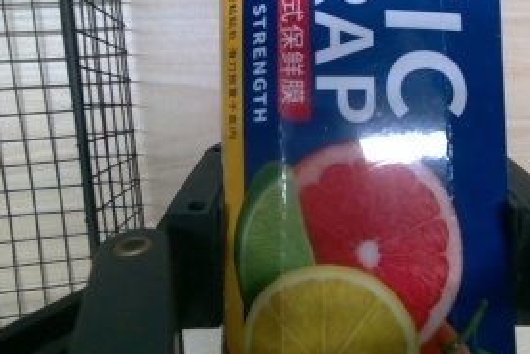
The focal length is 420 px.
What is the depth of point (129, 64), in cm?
21.2
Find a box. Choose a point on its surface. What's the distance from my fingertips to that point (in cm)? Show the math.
Where the fingertips would meet: at (344, 170), depth ≈ 11.4 cm
Box: at (367, 154), depth ≈ 7.4 cm
Ahead = object depth − fingertip depth = 7.4 − 11.4 = -4.0 cm
Right of the fingertips ≈ 0.1 cm
Down from the fingertips ≈ -0.5 cm
Distance = √(ahead² + right² + down²) = √((-4.0)² + 0.1² + (-0.5)²) = 4.0 cm
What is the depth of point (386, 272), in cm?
7.2
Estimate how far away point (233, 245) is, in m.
0.07
